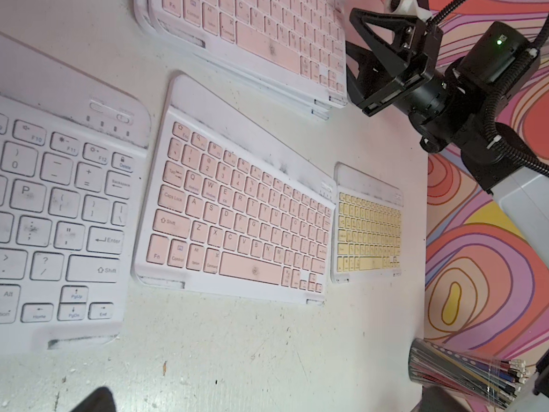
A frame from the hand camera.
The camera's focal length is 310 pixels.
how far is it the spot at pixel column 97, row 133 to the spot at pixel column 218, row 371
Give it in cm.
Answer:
19.6
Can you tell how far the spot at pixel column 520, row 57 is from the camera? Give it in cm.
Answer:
37.8
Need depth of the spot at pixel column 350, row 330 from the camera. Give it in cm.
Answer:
43.6
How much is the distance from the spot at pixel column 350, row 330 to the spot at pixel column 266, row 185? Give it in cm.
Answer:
24.9
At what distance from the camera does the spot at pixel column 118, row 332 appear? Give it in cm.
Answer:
19.7
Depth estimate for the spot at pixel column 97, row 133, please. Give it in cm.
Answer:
19.6
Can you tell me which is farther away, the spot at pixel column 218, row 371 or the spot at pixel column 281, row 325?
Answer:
spot at pixel column 281, row 325
